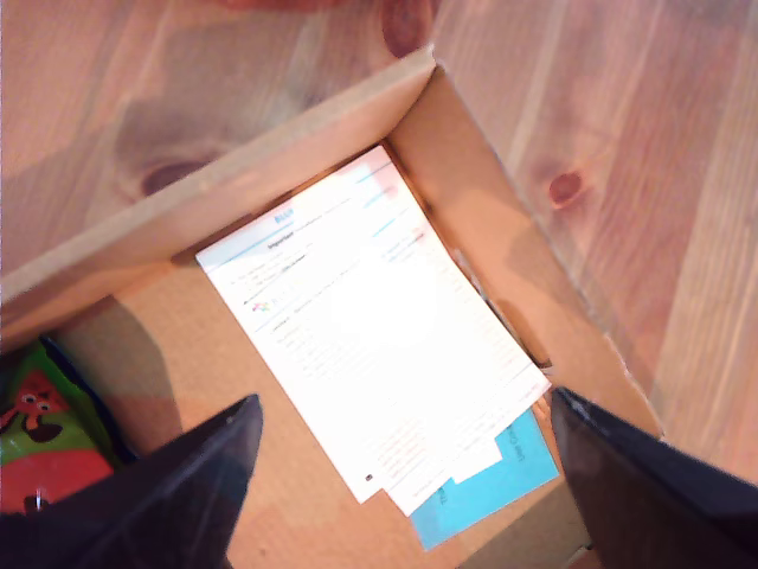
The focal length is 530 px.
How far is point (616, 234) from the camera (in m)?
0.21
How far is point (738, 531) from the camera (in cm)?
7.1
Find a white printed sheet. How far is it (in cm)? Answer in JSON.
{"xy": [379, 345], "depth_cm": 19.4}
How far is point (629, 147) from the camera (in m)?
0.21
